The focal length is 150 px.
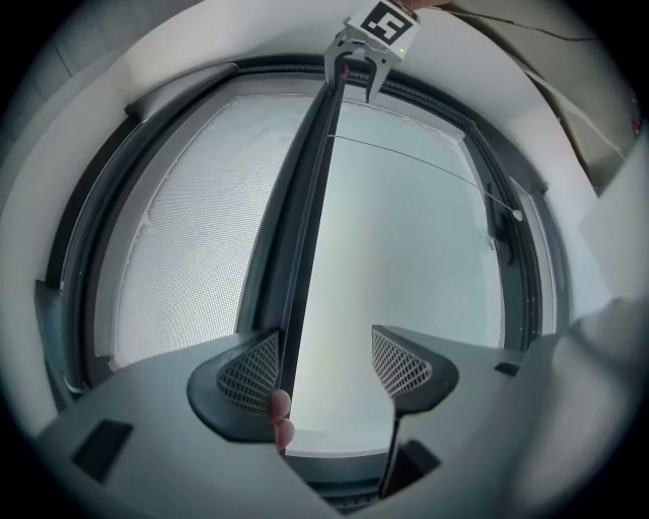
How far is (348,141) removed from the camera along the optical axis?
0.267 m

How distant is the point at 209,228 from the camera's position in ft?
0.632

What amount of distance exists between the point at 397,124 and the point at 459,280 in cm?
41.8

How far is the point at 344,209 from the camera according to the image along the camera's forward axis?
0.718 ft

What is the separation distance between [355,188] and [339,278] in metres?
0.148

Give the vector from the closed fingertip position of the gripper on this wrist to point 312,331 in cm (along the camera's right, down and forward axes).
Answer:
(-2.3, 3.4, 5.9)

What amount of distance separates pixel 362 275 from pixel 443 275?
0.138 metres

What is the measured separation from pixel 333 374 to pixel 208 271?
20.7 cm

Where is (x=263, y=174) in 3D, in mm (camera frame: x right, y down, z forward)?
(-104, -138, 226)

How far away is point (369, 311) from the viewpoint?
0.182 metres

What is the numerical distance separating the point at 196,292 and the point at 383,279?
9.92 inches

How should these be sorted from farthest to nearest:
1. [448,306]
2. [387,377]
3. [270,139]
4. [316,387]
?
[270,139] → [448,306] → [316,387] → [387,377]

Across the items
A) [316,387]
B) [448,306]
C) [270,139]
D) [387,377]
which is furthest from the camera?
[270,139]

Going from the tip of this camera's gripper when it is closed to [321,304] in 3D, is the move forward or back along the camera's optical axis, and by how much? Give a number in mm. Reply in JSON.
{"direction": "forward", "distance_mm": 69}

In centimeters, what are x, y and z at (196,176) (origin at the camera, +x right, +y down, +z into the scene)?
(-24.4, -15.3, 21.8)

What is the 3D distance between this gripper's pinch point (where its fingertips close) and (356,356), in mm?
91

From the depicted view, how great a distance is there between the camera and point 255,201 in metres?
0.211

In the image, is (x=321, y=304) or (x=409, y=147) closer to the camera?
(x=321, y=304)

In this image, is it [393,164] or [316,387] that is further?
[393,164]

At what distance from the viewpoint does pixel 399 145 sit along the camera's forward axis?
283 millimetres

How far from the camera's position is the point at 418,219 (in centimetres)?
22.8

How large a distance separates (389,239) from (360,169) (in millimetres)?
138

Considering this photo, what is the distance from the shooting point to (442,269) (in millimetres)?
208

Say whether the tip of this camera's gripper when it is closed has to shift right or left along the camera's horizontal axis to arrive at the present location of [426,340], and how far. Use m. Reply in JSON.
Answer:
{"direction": "right", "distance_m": 0.056}

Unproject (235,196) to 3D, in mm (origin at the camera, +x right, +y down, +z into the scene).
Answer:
(-141, -97, 211)

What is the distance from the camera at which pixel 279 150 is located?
24.5 cm

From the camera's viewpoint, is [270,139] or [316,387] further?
[270,139]
